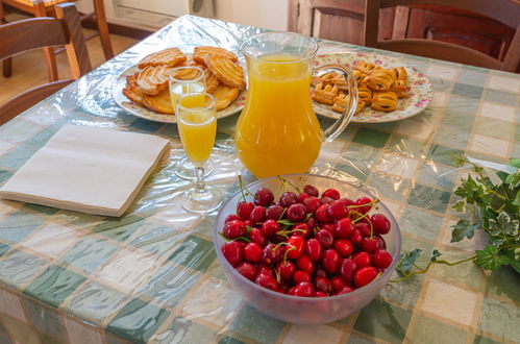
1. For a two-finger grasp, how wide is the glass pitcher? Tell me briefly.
0.17 meters
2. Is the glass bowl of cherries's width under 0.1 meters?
No
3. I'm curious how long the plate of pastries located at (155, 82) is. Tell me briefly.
Probably 0.24 meters.
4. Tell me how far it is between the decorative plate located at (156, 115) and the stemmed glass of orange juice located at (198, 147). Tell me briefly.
Close to 0.21 meters.
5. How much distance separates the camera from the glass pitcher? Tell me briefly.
Looks like 1.19 meters.
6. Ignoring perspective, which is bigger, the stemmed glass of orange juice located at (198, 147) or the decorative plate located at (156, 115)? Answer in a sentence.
bigger is the decorative plate
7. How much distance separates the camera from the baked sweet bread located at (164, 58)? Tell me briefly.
Roughly 1.51 meters.
